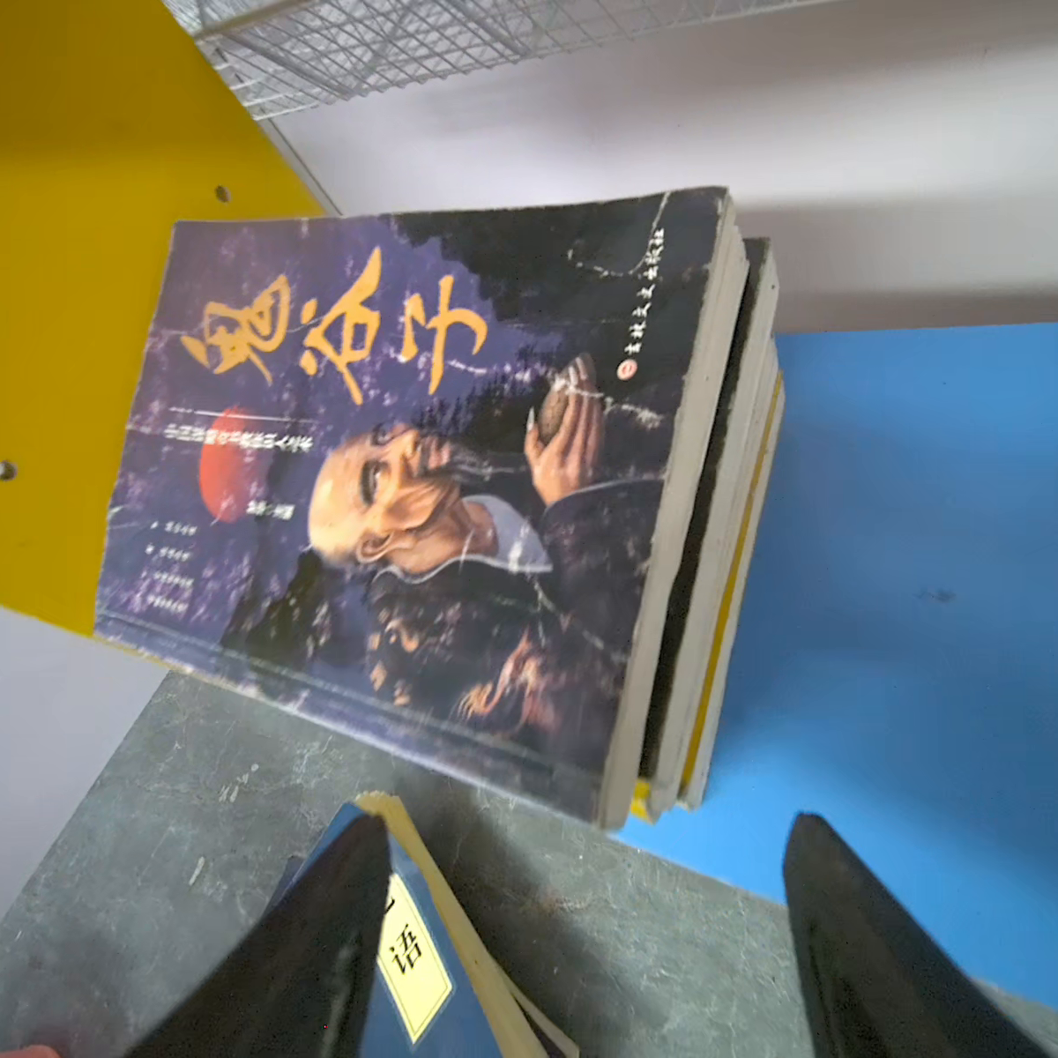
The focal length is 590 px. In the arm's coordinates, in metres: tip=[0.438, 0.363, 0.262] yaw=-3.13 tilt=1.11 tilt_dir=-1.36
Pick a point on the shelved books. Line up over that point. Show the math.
Shelved books: pixel (426, 477)
Where the gripper would land: (716, 893)
Gap right in the picture: about -0.049 m
Gap up in the picture: about 0.092 m
Picture right, in the arm's axes = (cos(yaw), sin(yaw)) = (cos(-3.13), sin(-3.13)) = (-1.000, -0.012)
Picture up, in the arm's axes = (-sin(yaw), cos(yaw)) = (0.012, -1.000)
Move = gap right * picture right + gap up * picture up = -0.049 * (-1.000, -0.012) + 0.092 * (0.012, -1.000) = (0.050, -0.091) m
New position = tip + move = (0.438, 0.363) + (0.050, -0.091) = (0.488, 0.272) m
Distance to move = sqrt(0.050^2 + (-0.091)^2) = 0.104 m
Lined up to begin with (within 0.02 m)? 0.104 >= 0.02, so no
